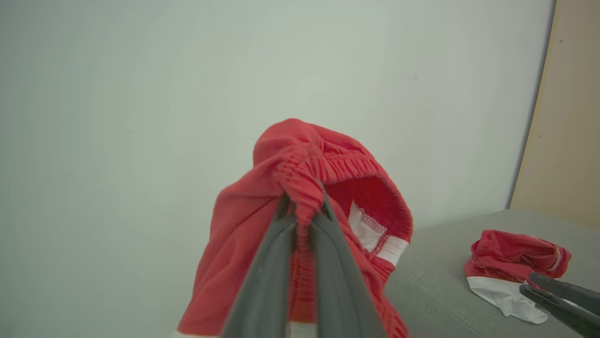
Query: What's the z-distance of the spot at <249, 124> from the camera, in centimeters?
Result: 55.3
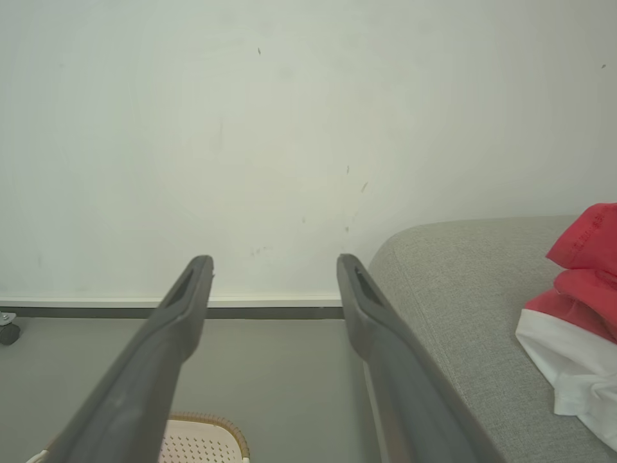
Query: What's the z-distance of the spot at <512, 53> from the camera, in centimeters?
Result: 50.1
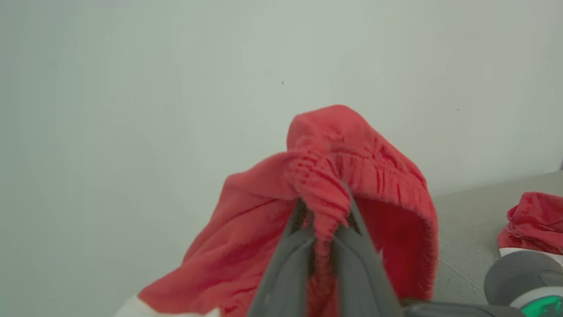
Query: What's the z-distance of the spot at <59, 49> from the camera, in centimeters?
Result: 45.6
